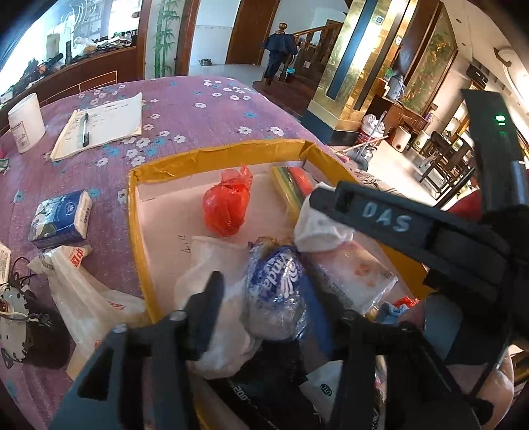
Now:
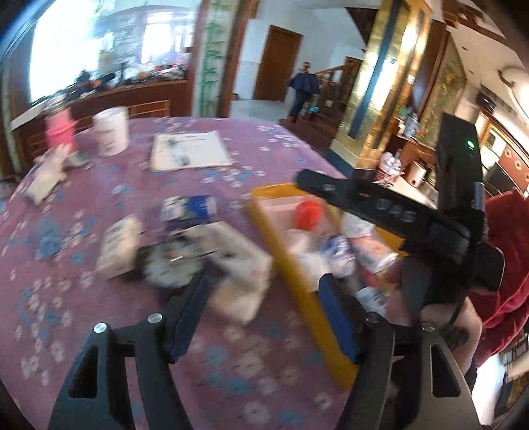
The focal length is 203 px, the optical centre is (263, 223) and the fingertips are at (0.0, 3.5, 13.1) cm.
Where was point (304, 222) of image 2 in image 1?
[212, 224]
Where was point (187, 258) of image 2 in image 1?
[16, 319]
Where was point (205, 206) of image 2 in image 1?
[74, 210]
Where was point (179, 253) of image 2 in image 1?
[11, 310]
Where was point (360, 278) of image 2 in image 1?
[323, 339]
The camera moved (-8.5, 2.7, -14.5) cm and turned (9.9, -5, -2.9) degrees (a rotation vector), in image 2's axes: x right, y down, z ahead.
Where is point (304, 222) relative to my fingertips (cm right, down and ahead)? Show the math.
Match in image 1: (212, 224)
Lens distortion: small
Without the rotation = (212, 224) rotated by (-9.9, 5, 2.9) degrees = (229, 257)
Parallax in x = 229 - 304 = -75 px
Pixels from centre = 229 - 263 = -34 px
Depth = (focal length * move right - pixels from centre * move ahead) / parallax = (203 * (-8.5) - (-34) * (-14.5)) / (-75) = (-1725.5 - 493) / (-75) = -2218.5 / (-75) = 29.6 cm
Right of the camera = (x - centre x) * depth / focal length = (304 - 263) * 29.6 / 203 = 6.0 cm
Down from the camera = (y - centre y) * depth / focal length = (222 - 223) * 29.6 / 203 = -0.1 cm
Offset = (right, down, depth) - fingertips = (6.0, -0.1, 29.6) - (0.0, 3.5, 13.1) = (6.0, -3.6, 16.5) cm
Would closing now pinch that exact spot? no
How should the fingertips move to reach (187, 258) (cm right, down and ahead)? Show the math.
Match in image 1: (16, 319)
Lens distortion: too large to triangulate
Depth by eye ≈ 18.9 cm
Right of the camera ≈ -7.5 cm
Down from the camera ≈ 3.4 cm
Offset = (right, down, depth) - fingertips = (-7.5, 3.4, 18.9) - (0.0, 3.5, 13.1) = (-7.5, -0.1, 5.8) cm
Would closing now pinch that exact spot? no
